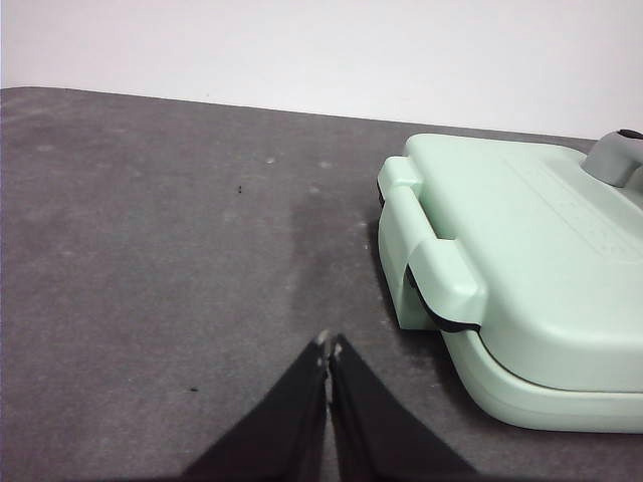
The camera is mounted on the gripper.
depth from camera for the surface at x=621, y=62
Answer:
Approx. 70.3 centimetres.
From the viewpoint of this shot, is the bare bench at x=152, y=252 under 80 centimetres away?
Answer:
Yes.
Which is farther from the spot the photo was taken from, the griddle cover at x=522, y=252 or the surface at x=465, y=134?
Answer:
The surface at x=465, y=134.
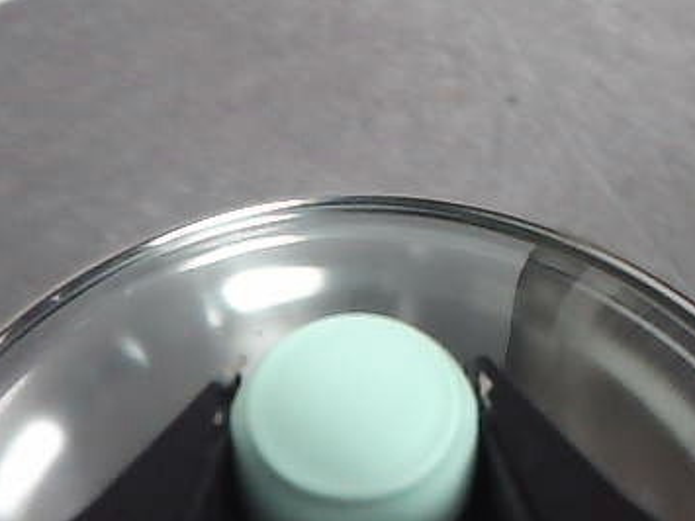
depth from camera for the lid at x=108, y=394
Answer:
Approx. 18.0 centimetres.
From the viewpoint of this shot, is the surface at x=57, y=126 under 19 centimetres away?
Answer:
No.
Which is farther from the spot the photo was taken from, the surface at x=261, y=520 or the surface at x=208, y=263?
Answer:
The surface at x=208, y=263.
